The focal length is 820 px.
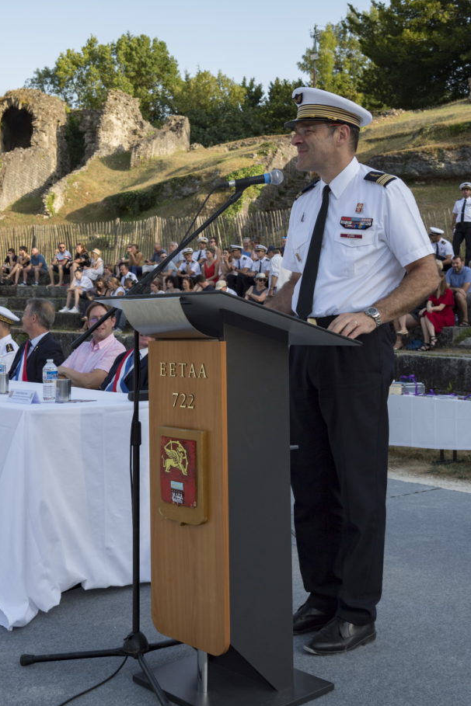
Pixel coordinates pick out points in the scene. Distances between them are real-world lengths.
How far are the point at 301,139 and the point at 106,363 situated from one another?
3.35m

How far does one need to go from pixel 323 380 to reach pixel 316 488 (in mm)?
412

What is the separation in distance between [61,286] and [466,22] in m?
28.0

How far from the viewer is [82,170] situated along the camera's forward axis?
3957cm

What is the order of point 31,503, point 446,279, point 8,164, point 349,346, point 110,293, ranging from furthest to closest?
point 8,164 → point 110,293 → point 446,279 → point 31,503 → point 349,346

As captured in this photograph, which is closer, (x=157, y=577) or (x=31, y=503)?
(x=157, y=577)

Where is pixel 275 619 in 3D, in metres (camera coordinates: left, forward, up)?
(-0.12, 2.41, -0.78)

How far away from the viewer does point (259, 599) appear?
2361 mm

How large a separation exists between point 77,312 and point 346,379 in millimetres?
14454

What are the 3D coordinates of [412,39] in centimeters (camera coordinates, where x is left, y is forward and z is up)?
(-842, 3907, 1496)

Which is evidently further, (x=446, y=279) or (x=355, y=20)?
(x=355, y=20)

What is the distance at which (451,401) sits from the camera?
23.1 feet

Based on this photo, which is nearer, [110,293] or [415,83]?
[110,293]

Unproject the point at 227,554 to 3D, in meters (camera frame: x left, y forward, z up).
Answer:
(0.02, 2.23, -0.55)

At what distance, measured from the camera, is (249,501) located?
7.63ft

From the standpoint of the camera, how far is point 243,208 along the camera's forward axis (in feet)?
91.9

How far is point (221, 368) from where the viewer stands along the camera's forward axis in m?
2.21

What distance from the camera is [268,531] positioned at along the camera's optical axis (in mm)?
2399

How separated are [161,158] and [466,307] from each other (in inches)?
1231

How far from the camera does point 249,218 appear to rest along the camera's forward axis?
81.2ft

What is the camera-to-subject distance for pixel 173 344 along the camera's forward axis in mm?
2388

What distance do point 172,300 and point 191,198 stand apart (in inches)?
1229

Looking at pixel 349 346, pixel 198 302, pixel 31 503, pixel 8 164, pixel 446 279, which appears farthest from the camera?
pixel 8 164
